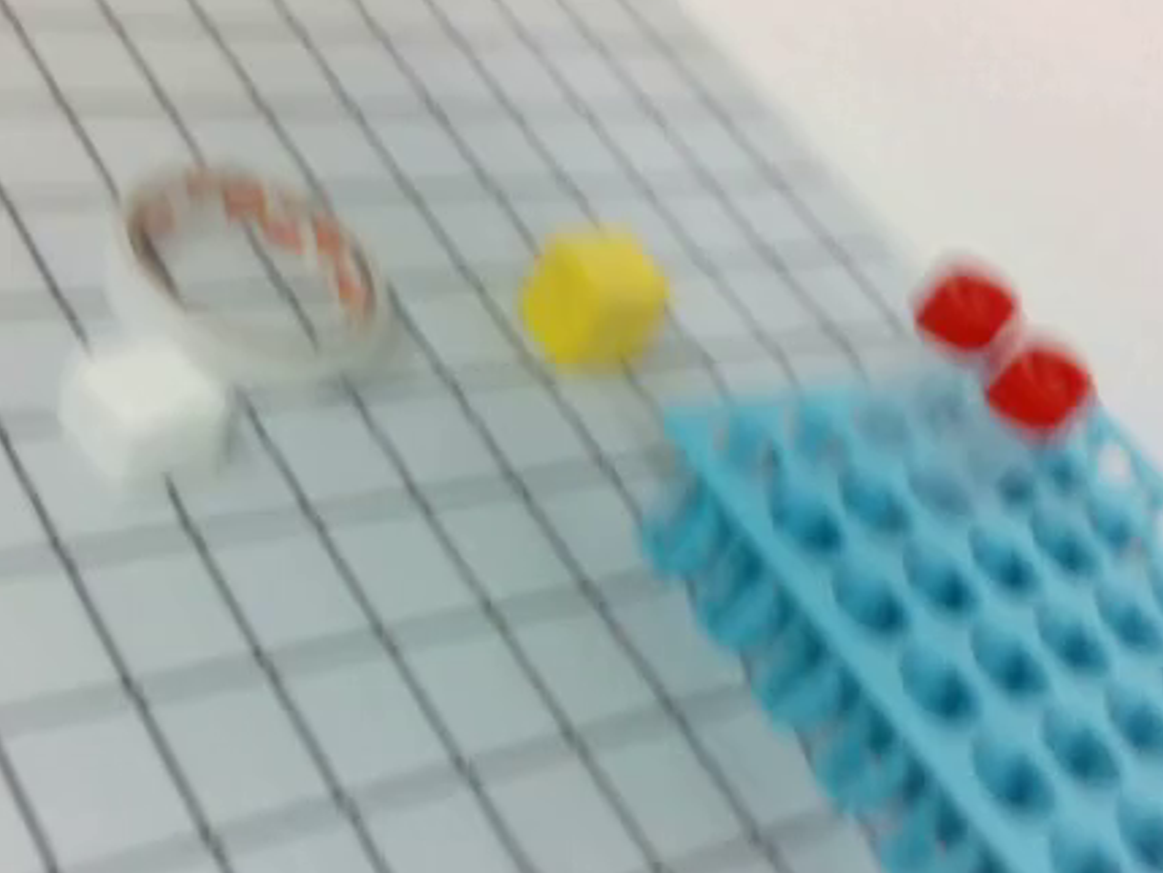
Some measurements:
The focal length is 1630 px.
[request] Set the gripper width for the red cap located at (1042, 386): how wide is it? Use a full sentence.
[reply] To fit around the red cap located at (1042, 386), the fingers should spread 2.9 cm.
